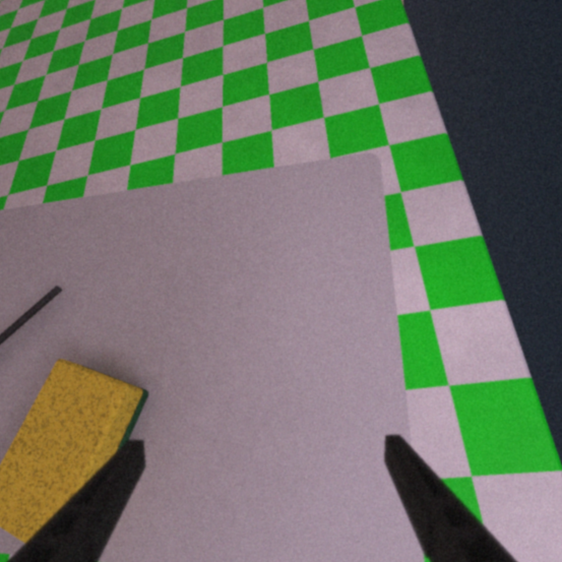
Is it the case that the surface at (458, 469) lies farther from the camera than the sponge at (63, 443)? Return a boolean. false
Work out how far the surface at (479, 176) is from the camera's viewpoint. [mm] 696
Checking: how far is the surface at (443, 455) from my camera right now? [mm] 190
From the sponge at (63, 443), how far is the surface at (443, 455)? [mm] 202
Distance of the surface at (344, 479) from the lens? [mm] 196
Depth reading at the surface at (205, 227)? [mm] 288
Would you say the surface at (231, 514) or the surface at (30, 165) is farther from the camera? surface at (30, 165)
